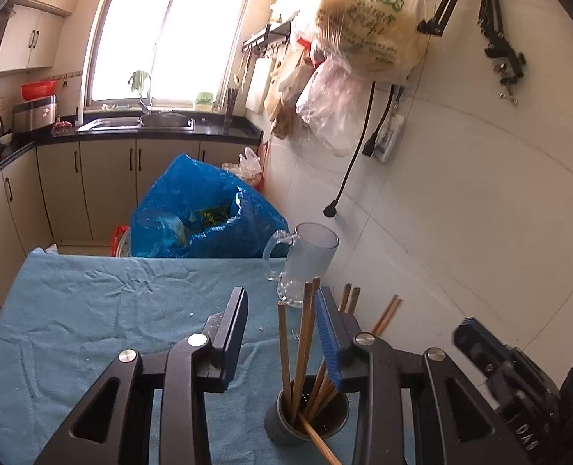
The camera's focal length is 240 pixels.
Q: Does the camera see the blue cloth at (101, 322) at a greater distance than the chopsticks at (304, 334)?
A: Yes.
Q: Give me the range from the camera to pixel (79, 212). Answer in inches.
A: 42.5 inches.
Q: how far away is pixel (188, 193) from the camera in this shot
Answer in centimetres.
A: 66.4 centimetres.
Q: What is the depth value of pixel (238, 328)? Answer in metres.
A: 0.093 metres.
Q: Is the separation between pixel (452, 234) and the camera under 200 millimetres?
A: No.
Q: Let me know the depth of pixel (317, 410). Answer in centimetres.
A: 22.4 centimetres.
